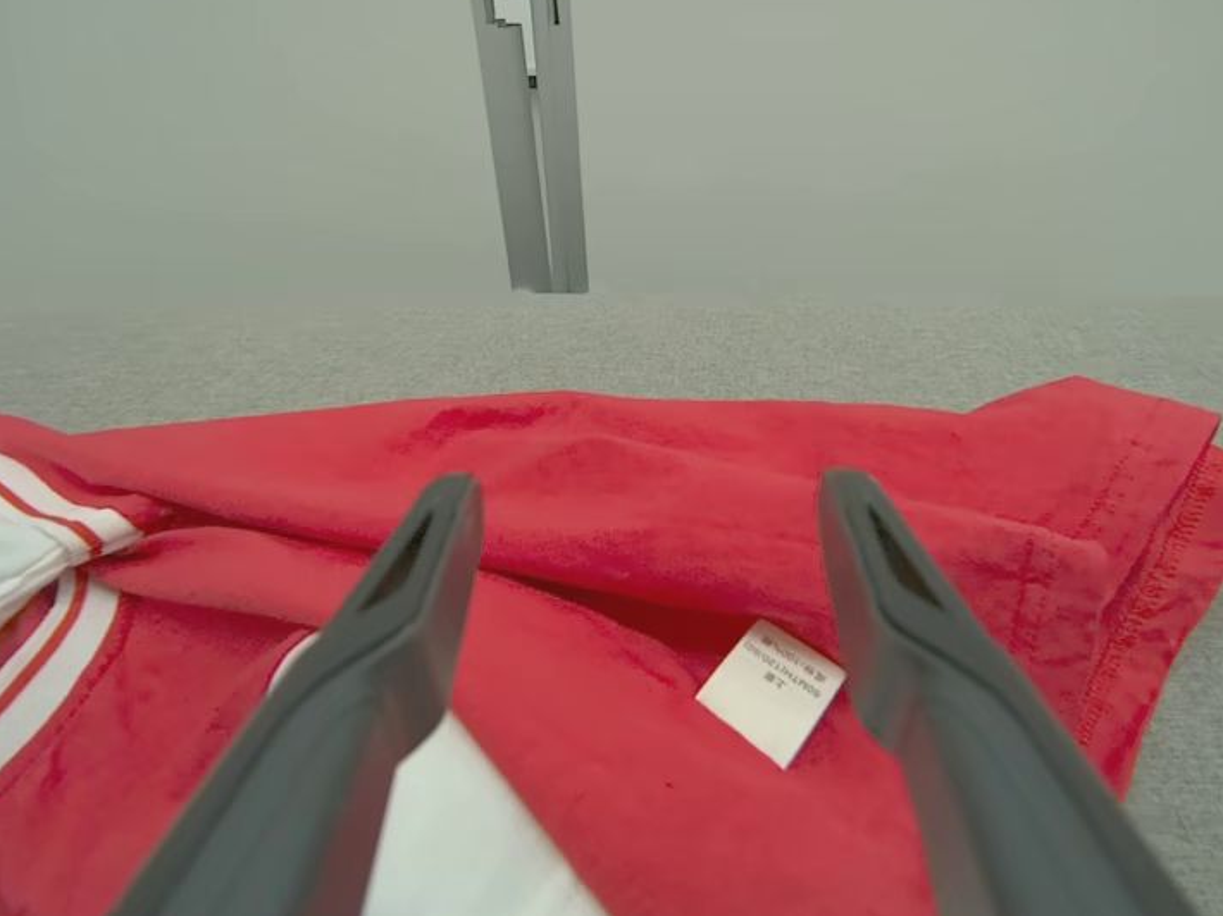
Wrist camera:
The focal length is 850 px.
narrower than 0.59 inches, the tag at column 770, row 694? No
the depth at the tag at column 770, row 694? Along the camera's viewing axis, the tag at column 770, row 694 is 7.9 inches out.
